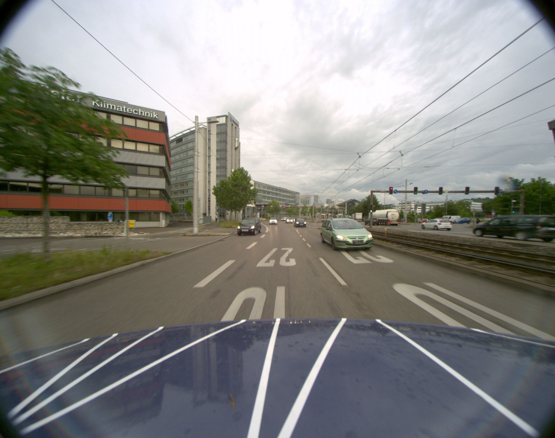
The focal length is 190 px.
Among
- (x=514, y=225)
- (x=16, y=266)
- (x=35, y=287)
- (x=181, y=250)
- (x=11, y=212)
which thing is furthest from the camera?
(x=11, y=212)

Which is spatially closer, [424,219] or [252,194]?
[252,194]

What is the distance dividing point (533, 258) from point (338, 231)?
7.81 metres

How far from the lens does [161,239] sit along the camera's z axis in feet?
48.4

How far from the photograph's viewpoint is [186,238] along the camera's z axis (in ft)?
51.6

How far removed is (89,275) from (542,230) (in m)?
22.9

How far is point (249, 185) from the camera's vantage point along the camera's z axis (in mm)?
35812

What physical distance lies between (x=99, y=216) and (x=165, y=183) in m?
12.4

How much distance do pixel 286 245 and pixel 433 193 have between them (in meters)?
25.6

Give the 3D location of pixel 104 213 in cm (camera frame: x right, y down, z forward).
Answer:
(-3319, -155, 3711)

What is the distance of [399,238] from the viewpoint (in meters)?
17.1

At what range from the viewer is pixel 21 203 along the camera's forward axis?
27.3m

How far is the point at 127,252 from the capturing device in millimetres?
8412

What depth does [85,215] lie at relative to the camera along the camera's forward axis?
3111 cm

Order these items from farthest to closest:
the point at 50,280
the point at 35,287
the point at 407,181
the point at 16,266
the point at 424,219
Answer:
the point at 424,219 → the point at 407,181 → the point at 16,266 → the point at 50,280 → the point at 35,287

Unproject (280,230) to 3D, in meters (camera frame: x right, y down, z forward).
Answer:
(0.26, 1.20, 25.77)

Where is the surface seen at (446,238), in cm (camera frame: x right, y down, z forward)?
(1213, 128, 1406)

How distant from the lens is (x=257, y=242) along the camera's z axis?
14350 mm

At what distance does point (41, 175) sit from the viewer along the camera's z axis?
6.38 m

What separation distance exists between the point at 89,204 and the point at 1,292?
117 feet

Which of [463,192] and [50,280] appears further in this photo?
[463,192]

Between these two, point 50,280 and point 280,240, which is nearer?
point 50,280

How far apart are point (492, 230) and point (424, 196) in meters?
12.8
